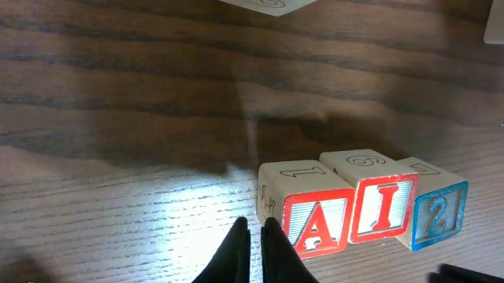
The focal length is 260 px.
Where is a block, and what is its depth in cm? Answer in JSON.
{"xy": [436, 217], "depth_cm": 11.2}
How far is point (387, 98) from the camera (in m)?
0.12
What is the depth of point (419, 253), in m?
0.17
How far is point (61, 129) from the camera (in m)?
0.09
